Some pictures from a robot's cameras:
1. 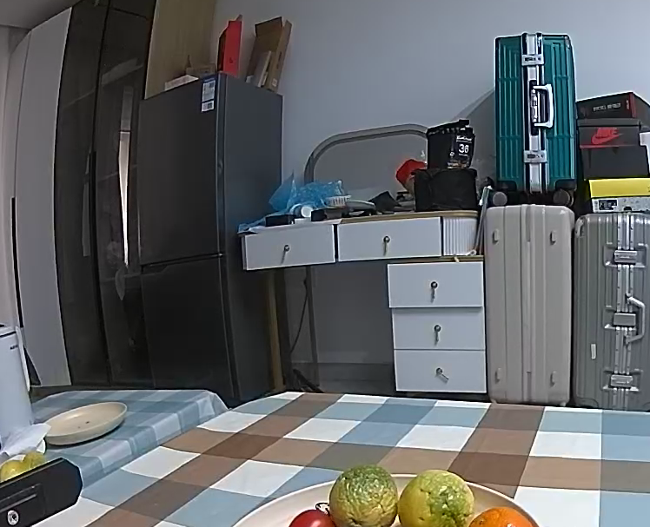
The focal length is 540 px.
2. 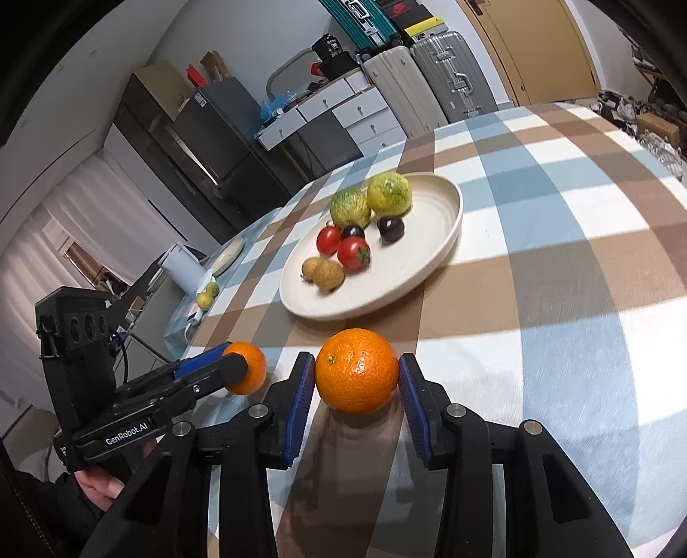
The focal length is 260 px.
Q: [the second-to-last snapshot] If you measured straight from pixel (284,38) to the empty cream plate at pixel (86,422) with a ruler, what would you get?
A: 8.7 ft
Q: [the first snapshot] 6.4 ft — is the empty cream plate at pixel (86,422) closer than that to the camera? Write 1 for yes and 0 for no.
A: 1
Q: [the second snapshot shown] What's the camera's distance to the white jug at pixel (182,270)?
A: 3.4 ft
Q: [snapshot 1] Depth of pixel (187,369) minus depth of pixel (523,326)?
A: 3.0 ft
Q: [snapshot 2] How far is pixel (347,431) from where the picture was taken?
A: 0.5 ft
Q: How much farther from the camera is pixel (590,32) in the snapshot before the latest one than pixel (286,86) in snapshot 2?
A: 1.6 ft
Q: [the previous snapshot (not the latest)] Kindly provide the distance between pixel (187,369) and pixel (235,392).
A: 1.1 ft
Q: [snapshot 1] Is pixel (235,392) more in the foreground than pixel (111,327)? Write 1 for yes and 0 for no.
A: 1
